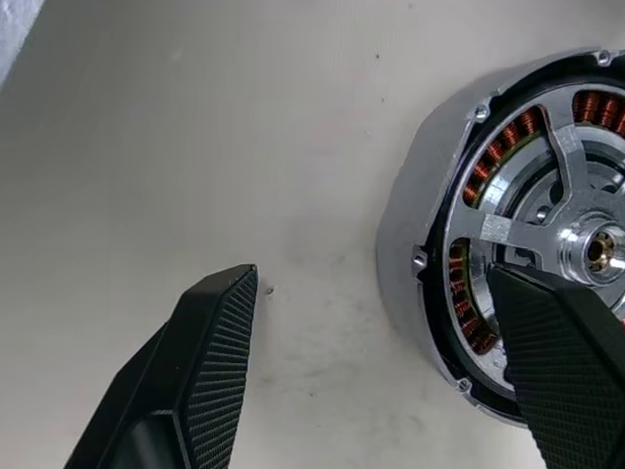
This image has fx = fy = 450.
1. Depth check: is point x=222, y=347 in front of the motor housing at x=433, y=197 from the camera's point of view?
Yep.
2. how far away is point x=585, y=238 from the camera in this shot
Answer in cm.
10.5
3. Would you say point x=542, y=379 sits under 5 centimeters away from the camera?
Nope.
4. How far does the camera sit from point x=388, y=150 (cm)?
12.1
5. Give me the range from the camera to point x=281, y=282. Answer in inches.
4.7
